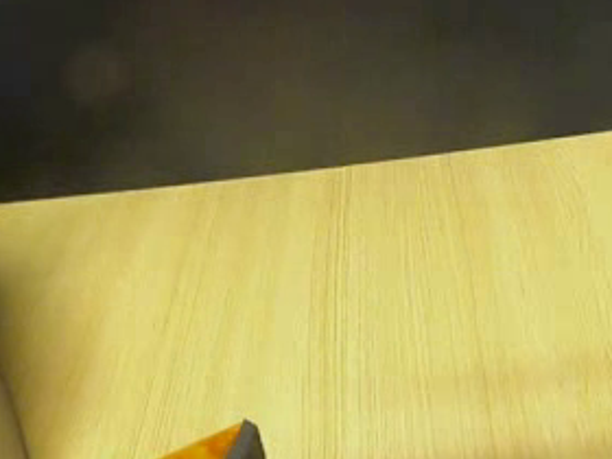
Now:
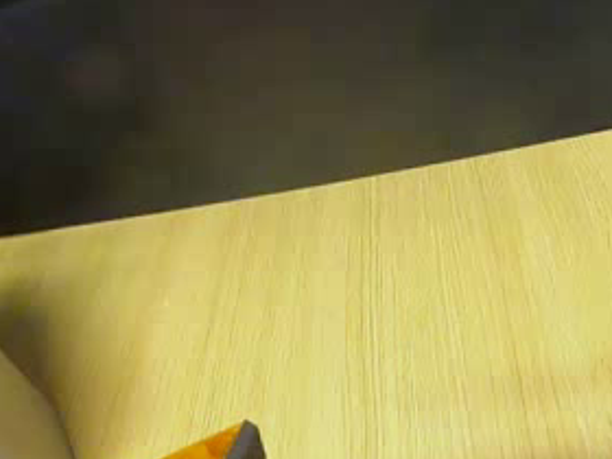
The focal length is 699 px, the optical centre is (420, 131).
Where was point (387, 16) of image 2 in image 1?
[373, 4]
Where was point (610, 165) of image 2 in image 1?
[585, 169]
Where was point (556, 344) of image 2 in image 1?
[522, 346]
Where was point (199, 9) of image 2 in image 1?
out of view
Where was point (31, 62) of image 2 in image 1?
[6, 30]
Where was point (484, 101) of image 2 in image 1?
[462, 97]
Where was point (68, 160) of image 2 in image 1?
[36, 134]
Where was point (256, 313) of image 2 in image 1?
[218, 300]
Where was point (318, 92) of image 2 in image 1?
[295, 78]
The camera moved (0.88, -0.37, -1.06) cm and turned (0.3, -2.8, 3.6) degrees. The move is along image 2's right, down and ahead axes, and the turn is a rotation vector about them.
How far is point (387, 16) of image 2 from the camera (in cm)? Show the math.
Same point in image 1: (373, 4)
Lens distortion: too large to triangulate
Depth ~ 58.0 cm
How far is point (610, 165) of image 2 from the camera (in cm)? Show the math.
Same point in image 1: (585, 169)
Lens distortion: too large to triangulate
Depth ~ 66.8 cm
